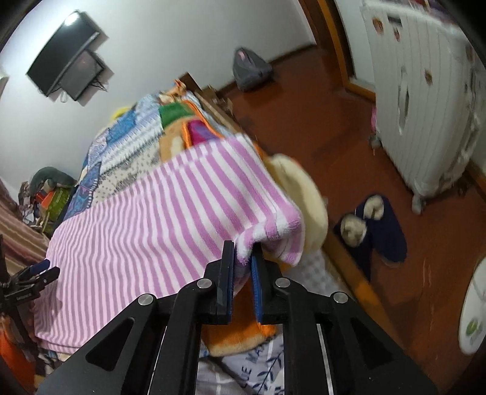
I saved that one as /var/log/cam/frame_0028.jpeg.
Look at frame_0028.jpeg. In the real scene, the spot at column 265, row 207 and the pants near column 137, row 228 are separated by 0.14 m, point to point.
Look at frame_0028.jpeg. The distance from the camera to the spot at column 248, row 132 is 1.07 m.
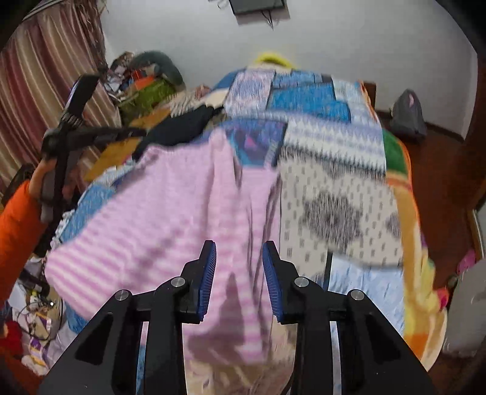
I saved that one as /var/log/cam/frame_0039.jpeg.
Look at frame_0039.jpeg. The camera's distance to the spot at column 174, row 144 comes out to 0.45 m.
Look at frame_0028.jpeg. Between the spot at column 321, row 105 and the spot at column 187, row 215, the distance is 1.07 m.
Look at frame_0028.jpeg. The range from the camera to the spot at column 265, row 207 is 0.15 m.
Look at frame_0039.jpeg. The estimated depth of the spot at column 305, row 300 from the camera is 0.06 m.
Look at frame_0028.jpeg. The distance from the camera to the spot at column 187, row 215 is 0.16 m.
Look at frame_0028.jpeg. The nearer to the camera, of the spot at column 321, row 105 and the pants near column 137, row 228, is the pants near column 137, row 228.
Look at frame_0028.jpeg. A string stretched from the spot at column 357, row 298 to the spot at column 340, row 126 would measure 0.84 m.
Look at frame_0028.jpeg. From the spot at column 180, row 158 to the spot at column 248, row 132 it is 0.92 m.
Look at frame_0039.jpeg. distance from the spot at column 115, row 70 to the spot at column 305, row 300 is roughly 2.26 m
